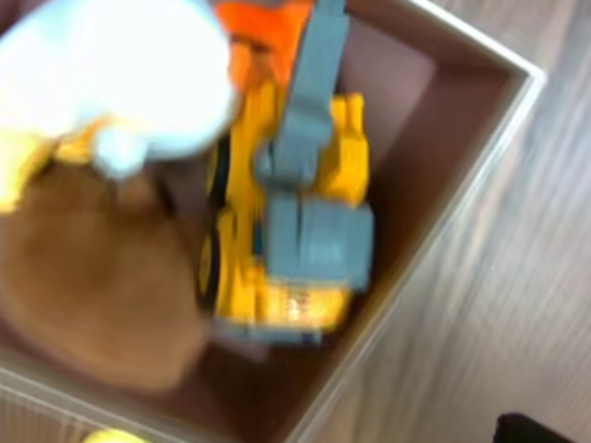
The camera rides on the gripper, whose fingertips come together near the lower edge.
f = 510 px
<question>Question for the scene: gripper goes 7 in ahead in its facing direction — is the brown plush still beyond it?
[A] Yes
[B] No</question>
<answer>[B] No</answer>
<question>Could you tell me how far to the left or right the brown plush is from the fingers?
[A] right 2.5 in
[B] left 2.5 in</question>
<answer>[B] left 2.5 in</answer>
